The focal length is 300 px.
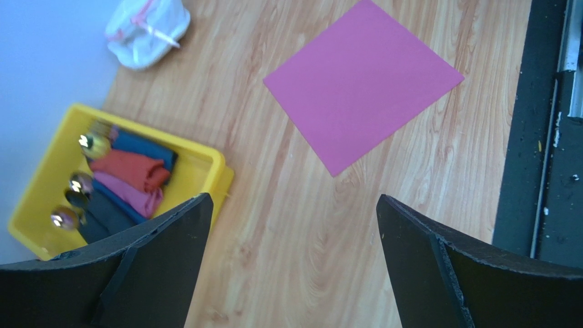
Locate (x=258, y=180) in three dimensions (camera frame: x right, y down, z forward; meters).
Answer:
(-0.052, 0.019, 0.423)

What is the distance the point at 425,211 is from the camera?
0.334 m

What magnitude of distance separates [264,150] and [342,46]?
7.54 inches

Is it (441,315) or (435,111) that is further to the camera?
(435,111)

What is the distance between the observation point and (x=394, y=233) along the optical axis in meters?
0.125

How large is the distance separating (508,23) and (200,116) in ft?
1.489

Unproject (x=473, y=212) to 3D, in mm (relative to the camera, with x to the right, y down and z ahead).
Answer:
(191, 49, 317)

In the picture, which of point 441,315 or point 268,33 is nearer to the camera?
point 441,315

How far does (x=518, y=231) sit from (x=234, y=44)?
1.600ft

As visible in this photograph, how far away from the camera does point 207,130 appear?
0.484 m

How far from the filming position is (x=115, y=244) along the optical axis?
0.277 feet

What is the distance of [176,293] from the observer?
107 millimetres

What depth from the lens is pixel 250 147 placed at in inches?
17.48

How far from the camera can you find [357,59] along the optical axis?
1.375 ft

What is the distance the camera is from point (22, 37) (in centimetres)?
47.6

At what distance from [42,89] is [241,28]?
365 mm

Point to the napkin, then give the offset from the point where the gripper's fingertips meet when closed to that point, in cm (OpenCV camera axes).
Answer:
(358, 88), offset (8.7, -12.6, 25.6)

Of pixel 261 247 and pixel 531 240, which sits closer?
pixel 531 240
